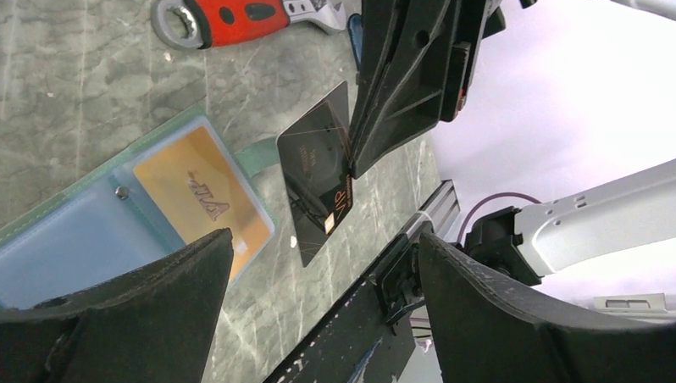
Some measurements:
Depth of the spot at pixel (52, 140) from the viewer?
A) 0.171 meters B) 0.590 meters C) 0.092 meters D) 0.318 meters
A
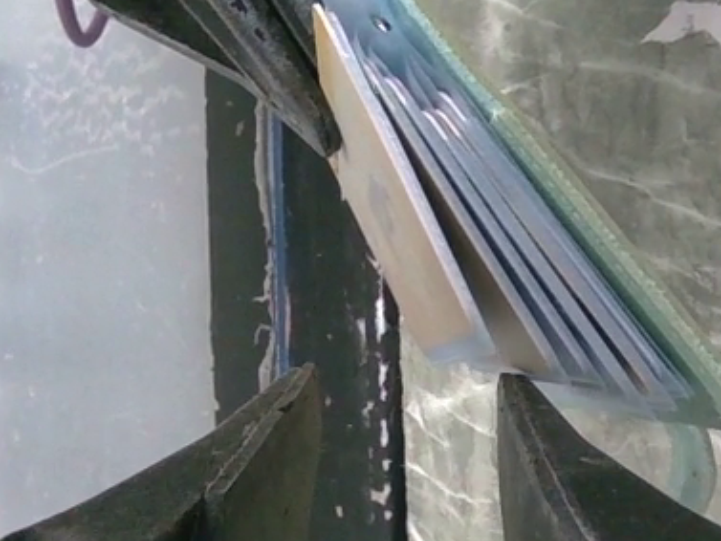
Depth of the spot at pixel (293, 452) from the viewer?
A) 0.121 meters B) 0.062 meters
A
